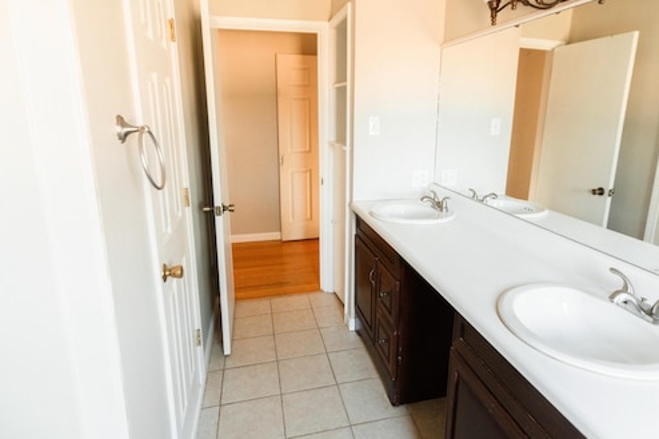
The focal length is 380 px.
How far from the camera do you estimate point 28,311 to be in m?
0.83

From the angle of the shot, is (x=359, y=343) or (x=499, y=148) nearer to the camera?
(x=499, y=148)

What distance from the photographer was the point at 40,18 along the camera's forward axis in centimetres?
70

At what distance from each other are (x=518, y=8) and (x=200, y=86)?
1865 millimetres

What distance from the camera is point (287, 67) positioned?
371cm

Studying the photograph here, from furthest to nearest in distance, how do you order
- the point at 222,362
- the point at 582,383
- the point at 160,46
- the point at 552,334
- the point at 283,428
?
the point at 222,362, the point at 283,428, the point at 160,46, the point at 552,334, the point at 582,383

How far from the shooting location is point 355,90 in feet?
6.97

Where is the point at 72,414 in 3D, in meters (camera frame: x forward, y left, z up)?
(0.92, 0.56, -0.42)

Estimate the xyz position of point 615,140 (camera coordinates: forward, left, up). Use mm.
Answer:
(1209, -970, 267)

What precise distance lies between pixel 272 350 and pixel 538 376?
5.95ft

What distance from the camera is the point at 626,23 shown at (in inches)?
44.0

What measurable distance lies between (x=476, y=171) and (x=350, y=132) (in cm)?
76

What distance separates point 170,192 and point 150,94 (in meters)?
0.40

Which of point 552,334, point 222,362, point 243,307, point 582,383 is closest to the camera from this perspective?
point 582,383

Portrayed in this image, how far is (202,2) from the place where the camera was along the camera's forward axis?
1753 millimetres

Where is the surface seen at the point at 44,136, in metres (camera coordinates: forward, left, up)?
(0.75, 0.53, 0.16)

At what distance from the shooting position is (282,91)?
148 inches

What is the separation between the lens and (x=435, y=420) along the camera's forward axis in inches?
72.3

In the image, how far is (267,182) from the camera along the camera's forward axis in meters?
4.09

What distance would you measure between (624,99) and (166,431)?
1885 mm

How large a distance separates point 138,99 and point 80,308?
0.61 metres

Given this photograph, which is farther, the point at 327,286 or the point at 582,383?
the point at 327,286

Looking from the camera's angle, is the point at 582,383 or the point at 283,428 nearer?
the point at 582,383
